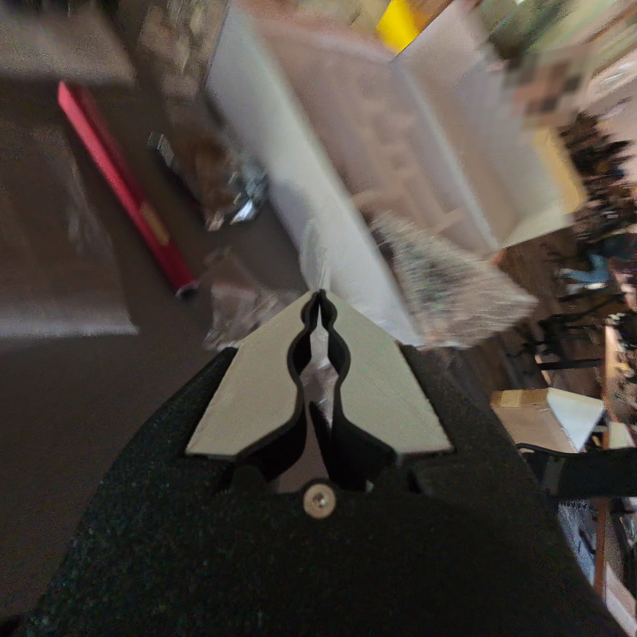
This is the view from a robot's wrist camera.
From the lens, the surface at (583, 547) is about 2778 millimeters away.
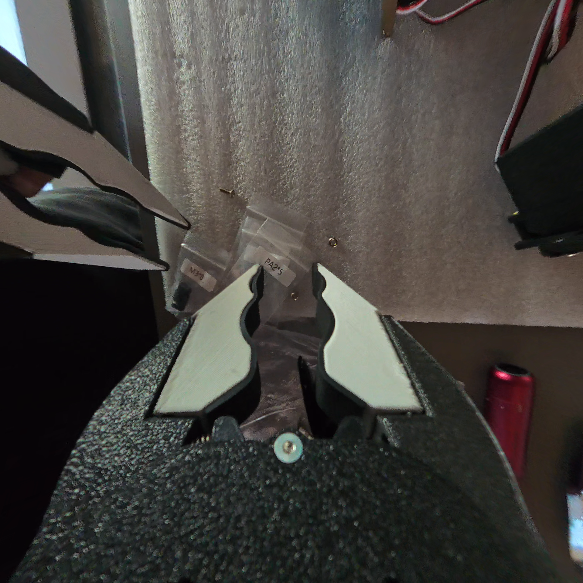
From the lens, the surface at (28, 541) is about 153 millimeters away.
